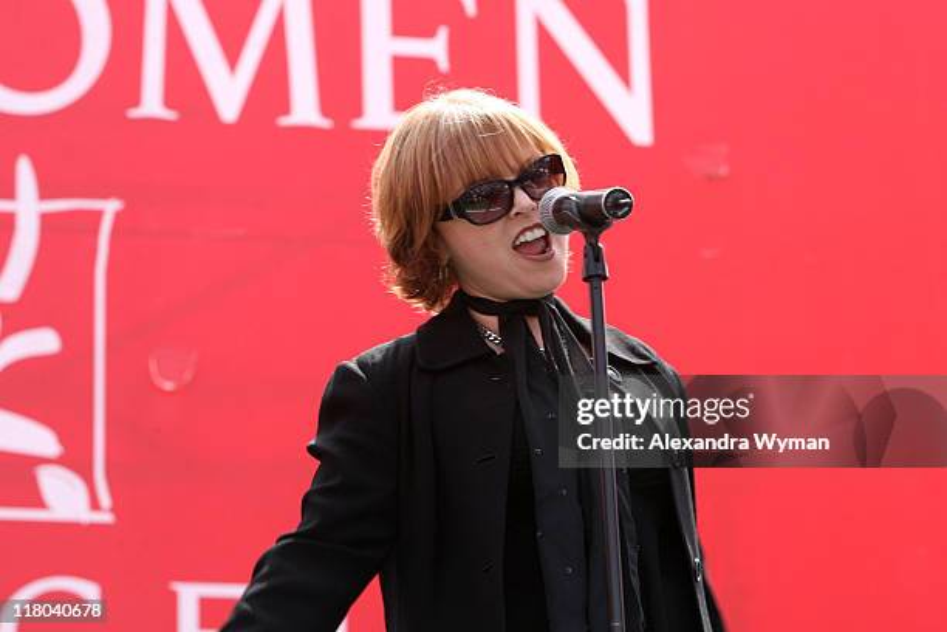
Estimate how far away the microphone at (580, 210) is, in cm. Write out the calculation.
Edges: (538, 210), (633, 210)
True span across the line of sight ≈ 9.5 cm
Apparent span = 633 − 538 = 95 px
Focal length ≈ 6060 px
Depth = focal length × true span ÷ apparent span = 6060 × 9.5 ÷ 95 = 606.0 cm
